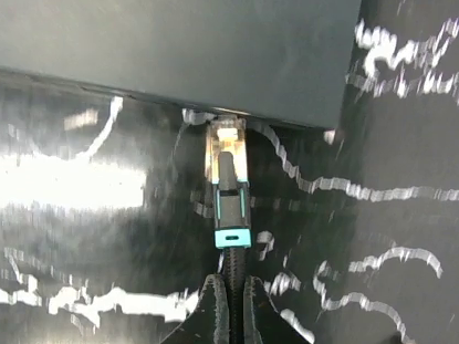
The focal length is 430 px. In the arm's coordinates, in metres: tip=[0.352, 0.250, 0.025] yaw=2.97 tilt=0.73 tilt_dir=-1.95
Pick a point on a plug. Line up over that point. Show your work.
Plug: at (229, 170)
Going straight down, the gripper lands at: (229, 274)
Offset right in the image ~ -0.003 m
Offset up in the image ~ 0.039 m
Image right, in the arm's axes = (cos(yaw), sin(yaw)) = (cos(2.97), sin(2.97)) = (-0.985, 0.171)
Image up, in the arm's axes = (-sin(yaw), cos(yaw)) = (-0.171, -0.985)
Move = offset right * image right + offset up * image up = -0.003 * (-0.985, 0.171) + 0.039 * (-0.171, -0.985) = (-0.004, -0.039) m
Target = tip + move = (0.352, 0.250) + (-0.004, -0.039) = (0.348, 0.211) m
Distance to move = sqrt((-0.004)**2 + (-0.039)**2) = 0.039 m
Lined up before the move (within 0.02 m)? 0.039 >= 0.02, so no
